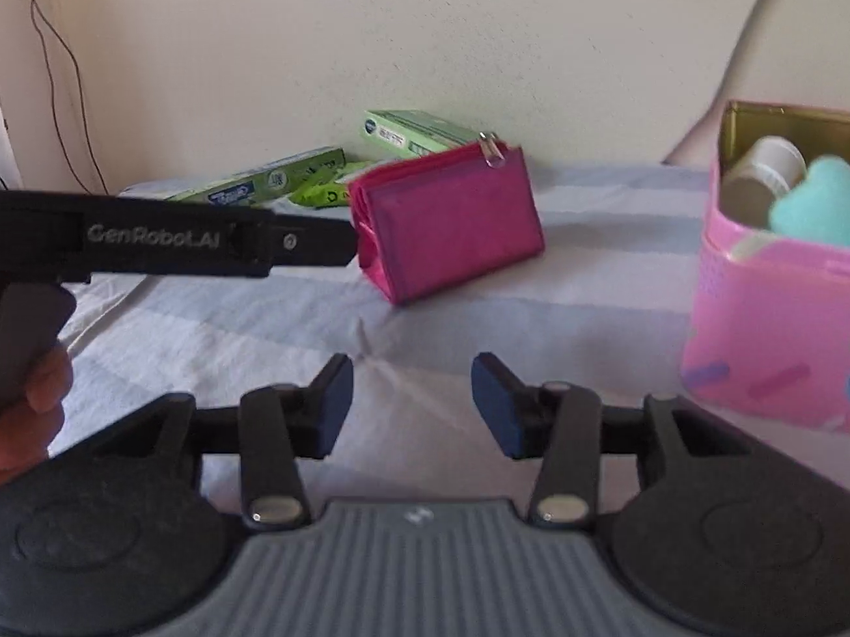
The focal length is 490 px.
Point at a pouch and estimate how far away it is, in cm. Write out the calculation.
Position in the image: (450, 222)
Edge pixels: (428, 155), (459, 284)
Span in the image = √((459 − 428)² + (284 − 155)²) = 133 px
True span ≈ 7.0 cm
Distance from the camera = focal length × true span ÷ span in the image = 490 × 7.0 ÷ 133 = 25.8 cm
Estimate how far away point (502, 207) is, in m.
0.260
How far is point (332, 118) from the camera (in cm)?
52.3
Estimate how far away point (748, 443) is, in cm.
6.6
